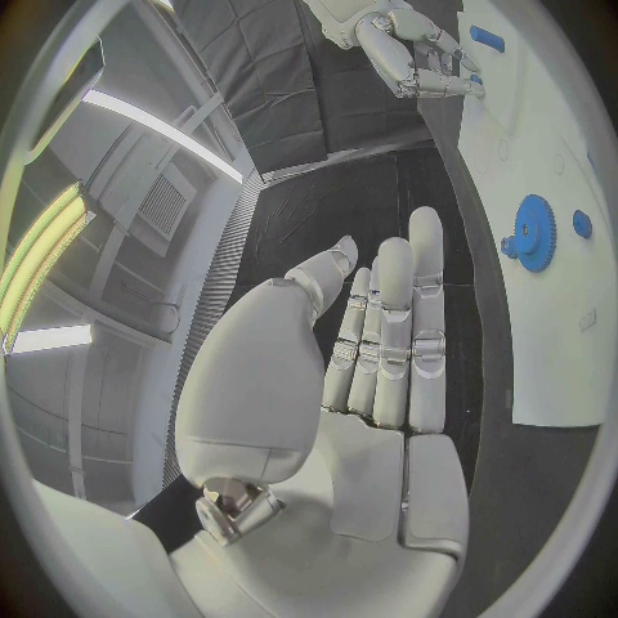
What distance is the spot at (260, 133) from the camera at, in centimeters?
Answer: The depth is 104.4 cm.
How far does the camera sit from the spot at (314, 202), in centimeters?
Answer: Estimated at 110.6 cm.
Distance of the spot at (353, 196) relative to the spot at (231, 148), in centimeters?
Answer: 262.0 cm
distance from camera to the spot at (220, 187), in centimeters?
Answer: It's about 201.5 cm away.
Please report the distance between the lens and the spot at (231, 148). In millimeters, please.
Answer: Looks like 2291 mm.
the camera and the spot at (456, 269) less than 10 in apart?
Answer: No
